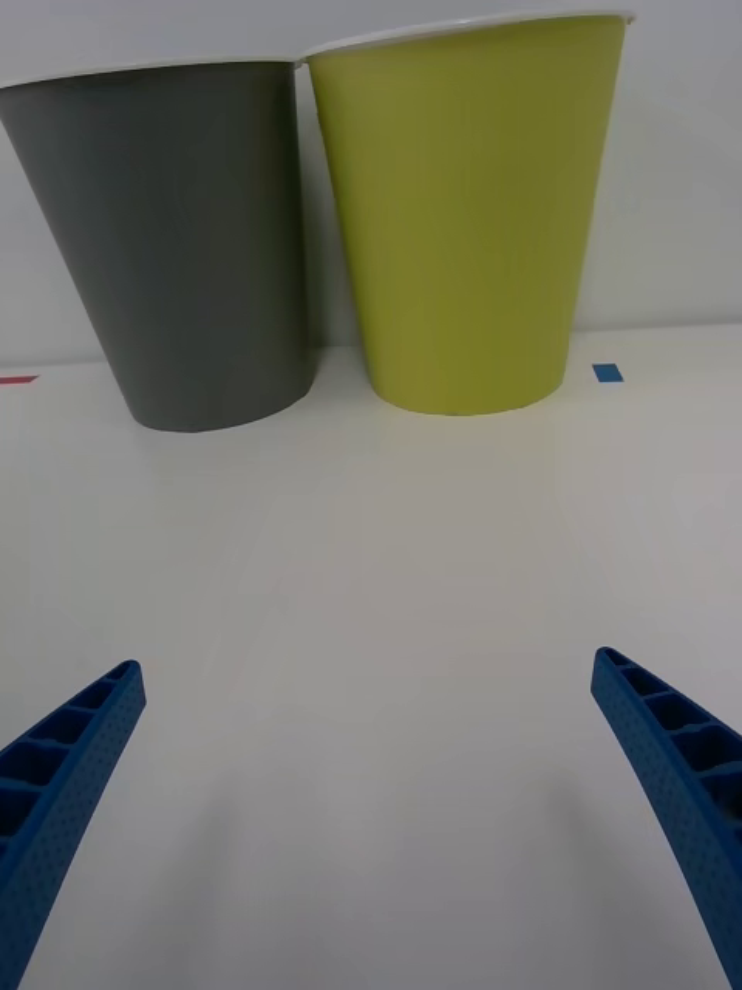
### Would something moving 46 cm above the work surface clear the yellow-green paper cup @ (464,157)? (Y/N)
Y

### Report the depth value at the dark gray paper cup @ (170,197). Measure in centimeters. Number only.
36.4

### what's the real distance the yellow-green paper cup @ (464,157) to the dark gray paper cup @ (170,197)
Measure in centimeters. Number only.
17.6

